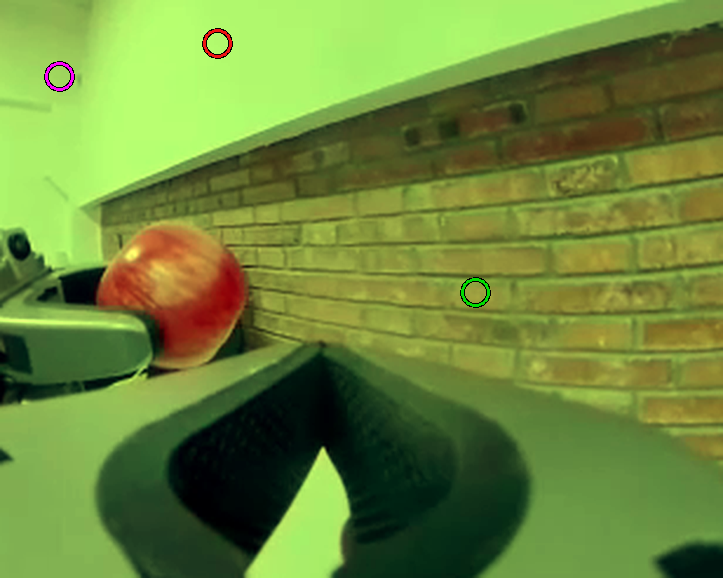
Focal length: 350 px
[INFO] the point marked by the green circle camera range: 60.0 centimeters
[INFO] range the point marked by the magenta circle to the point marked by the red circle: 216.5 centimeters
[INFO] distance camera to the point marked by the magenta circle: 168.9 centimeters
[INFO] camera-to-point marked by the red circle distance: 70.3 centimeters
